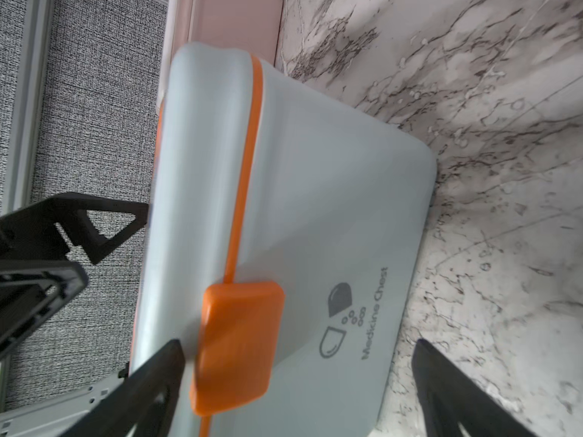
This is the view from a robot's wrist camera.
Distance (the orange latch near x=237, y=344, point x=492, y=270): 0.135 meters
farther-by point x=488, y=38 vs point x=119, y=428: 0.078 meters
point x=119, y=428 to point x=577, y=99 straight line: 0.205 meters
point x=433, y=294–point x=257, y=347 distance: 0.119 meters
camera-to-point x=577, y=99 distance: 0.111 meters
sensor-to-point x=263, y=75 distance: 0.095 meters
